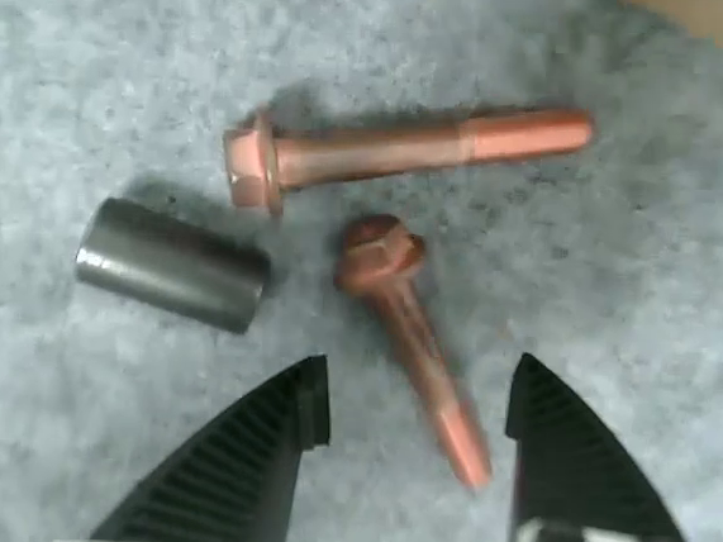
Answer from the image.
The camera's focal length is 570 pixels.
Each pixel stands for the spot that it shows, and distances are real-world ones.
**Question:** Calculate the distance from the spot at pixel (272, 419) to the spot at pixel (619, 499). A rough figure will do.
**Answer:** 6 cm.

**Question:** hey which is further back, the spot at pixel (619, 499) or the spot at pixel (272, 419)
**Answer:** The spot at pixel (272, 419).

**Question:** In the actual world, the spot at pixel (597, 509) is how far from the spot at pixel (561, 407)? A rough figure will do.
**Answer:** 3 cm.

**Question:** From the camera, how far is the spot at pixel (581, 502)? A rough figure will do.
**Answer:** 8 cm.

